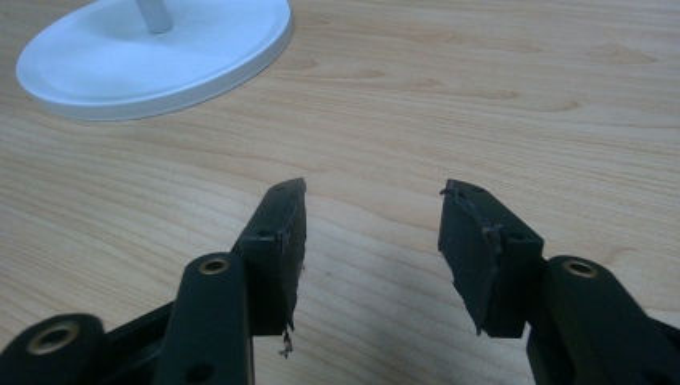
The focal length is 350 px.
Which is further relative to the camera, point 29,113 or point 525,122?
point 29,113

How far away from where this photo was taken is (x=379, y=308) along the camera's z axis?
13.3 centimetres

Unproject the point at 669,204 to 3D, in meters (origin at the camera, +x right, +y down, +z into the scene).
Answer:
(0.146, 0.005, 0.153)

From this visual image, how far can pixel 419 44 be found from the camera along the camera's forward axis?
256 millimetres

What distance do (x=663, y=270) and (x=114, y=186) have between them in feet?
0.828

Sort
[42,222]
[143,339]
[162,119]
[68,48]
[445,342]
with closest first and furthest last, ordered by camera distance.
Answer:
1. [143,339]
2. [445,342]
3. [42,222]
4. [162,119]
5. [68,48]

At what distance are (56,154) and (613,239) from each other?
0.291m

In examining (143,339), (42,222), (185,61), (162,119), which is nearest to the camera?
(143,339)

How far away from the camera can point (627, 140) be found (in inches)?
7.06

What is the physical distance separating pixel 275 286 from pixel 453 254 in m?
0.048

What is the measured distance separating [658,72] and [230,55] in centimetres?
27.6

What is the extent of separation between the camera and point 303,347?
0.126 m

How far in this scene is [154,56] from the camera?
25.3cm

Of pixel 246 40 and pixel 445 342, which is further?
pixel 246 40

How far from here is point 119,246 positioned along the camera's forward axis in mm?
159

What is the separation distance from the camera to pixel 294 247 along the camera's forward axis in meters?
0.087

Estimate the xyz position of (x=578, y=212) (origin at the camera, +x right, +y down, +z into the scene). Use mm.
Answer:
(106, 9, 154)

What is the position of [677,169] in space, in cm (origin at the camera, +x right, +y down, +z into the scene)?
(16.1, -1.1, 16.5)

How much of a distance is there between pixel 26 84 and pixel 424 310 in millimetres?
293

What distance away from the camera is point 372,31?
0.274 meters

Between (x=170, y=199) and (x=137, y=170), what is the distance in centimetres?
3.4

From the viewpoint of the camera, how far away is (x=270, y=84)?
236 millimetres

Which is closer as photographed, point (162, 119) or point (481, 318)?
point (481, 318)
